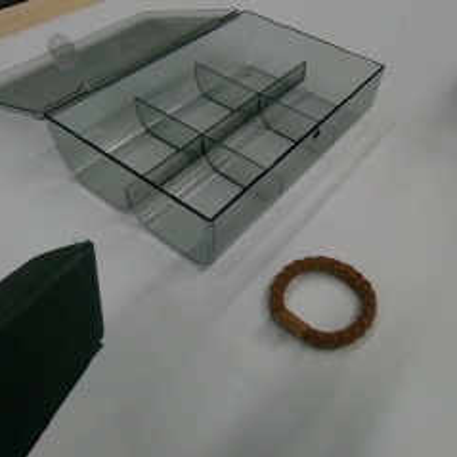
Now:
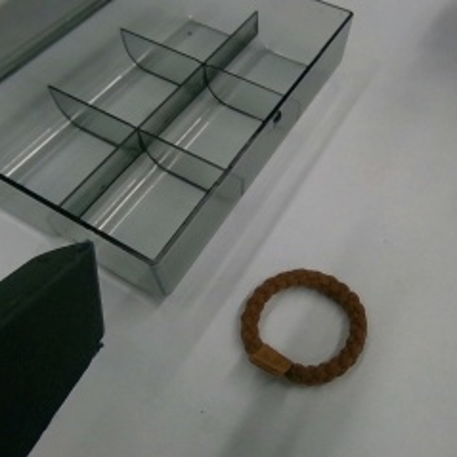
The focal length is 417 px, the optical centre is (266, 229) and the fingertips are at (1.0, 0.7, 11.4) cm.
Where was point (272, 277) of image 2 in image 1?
[300, 259]
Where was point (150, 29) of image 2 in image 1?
[216, 68]
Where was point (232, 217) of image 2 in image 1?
[268, 213]
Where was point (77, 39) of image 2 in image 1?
[162, 66]
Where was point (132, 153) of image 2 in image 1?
[192, 157]
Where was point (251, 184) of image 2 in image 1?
[287, 191]
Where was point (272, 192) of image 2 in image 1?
[305, 199]
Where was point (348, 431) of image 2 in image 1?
[353, 390]
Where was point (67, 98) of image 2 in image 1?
[149, 108]
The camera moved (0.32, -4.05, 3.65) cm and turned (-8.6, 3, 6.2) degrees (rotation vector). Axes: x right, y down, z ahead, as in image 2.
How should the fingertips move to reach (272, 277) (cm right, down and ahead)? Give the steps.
In image 1: (300, 259)
Lens distortion: small
Without the rotation = (300, 259) rotated by (8.6, -3, -6.2) degrees = (278, 194)
Disparity in y = 194 - 277 = -83 px
Pixels from centre = 194 - 229 = -35 px
Depth = (focal length * move down - pixels from centre * move ahead) / disparity = (417 * (-4.05) - (-35) * 3.65) / (-83) = (-1688.85 - (-127.75)) / (-83) = -1561.1 / (-83) = 18.8 cm
Right of the camera = (x - centre x) * depth / focal length = (272 - 266) * 18.8 / 417 = 0.3 cm
Down from the camera = (y - centre y) * depth / focal length = (277 - 229) * 18.8 / 417 = 2.2 cm
Offset = (right, down, depth) - fingertips = (0.3, 2.2, 18.8) - (1.0, 0.7, 11.4) = (-0.7, 1.5, 7.4) cm
Is that point where the fingertips would close? no
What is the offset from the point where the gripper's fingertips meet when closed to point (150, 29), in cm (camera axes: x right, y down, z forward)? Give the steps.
In image 1: (216, 68)
Lens distortion: small
Without the rotation = (216, 68) rotated by (8.6, -3, -6.2) degrees = (167, -2)
Disparity in y = -2 - 29 = -31 px
Pixels from centre = -2 - 229 = -231 px
Depth = (focal length * move down - pixels from centre * move ahead) / disparity = (417 * (-4.05) - (-231) * 3.65) / (-31) = (-1688.85 - (-843.15)) / (-31) = -845.7 / (-31) = 27.3 cm
Right of the camera ≈ -7.7 cm
Down from the camera ≈ -13.2 cm
Offset = (right, down, depth) - fingertips = (-7.7, -13.2, 27.3) - (1.0, 0.7, 11.4) = (-8.7, -13.9, 15.9) cm
Is that point where the fingertips would close? no
